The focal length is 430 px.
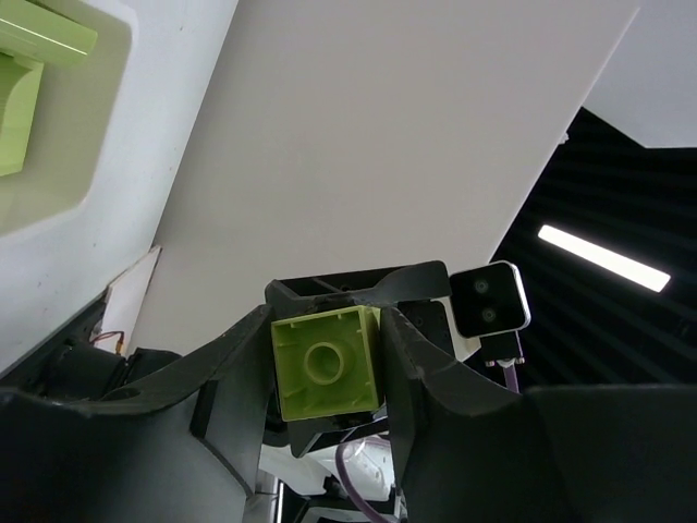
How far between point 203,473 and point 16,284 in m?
0.32

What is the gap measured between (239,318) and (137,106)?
1.415 ft

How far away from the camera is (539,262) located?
304.0cm

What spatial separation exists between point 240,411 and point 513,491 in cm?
6.4

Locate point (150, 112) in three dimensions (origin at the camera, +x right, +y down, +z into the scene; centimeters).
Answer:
(-19.8, -15.3, 41.8)

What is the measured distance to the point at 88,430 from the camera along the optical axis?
42mm

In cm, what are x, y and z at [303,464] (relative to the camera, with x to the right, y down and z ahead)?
(-5.3, 22.1, 47.5)

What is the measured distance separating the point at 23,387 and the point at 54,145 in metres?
0.28

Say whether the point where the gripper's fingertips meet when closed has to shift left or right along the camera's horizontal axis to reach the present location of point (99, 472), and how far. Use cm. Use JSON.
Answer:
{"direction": "left", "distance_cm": 2.1}

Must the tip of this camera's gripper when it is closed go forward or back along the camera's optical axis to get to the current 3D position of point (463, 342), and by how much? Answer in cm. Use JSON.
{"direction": "forward", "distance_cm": 11.9}

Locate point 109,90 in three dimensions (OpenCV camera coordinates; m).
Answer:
(-0.111, -0.081, 0.193)

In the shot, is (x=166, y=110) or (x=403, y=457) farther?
(x=166, y=110)

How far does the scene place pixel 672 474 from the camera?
3.0 cm

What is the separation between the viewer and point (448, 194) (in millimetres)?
711

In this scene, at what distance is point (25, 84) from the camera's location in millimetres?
171

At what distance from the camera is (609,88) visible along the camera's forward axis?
0.96 meters

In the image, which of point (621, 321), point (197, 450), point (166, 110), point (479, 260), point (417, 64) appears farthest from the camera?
point (621, 321)

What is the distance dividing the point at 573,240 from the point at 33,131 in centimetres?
291.0

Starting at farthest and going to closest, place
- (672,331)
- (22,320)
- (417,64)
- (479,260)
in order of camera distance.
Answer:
1. (672,331)
2. (479,260)
3. (417,64)
4. (22,320)

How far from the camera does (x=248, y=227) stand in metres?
0.69

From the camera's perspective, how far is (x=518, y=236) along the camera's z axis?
3283 millimetres

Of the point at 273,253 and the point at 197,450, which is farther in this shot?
the point at 273,253

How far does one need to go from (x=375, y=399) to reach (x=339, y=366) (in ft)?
0.05

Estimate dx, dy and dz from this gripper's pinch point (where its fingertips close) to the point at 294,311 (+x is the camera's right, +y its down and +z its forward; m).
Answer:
(-0.016, 0.001, 0.017)

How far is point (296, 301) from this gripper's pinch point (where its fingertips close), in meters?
0.02

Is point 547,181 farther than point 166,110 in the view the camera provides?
Yes

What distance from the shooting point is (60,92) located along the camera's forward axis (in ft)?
0.62
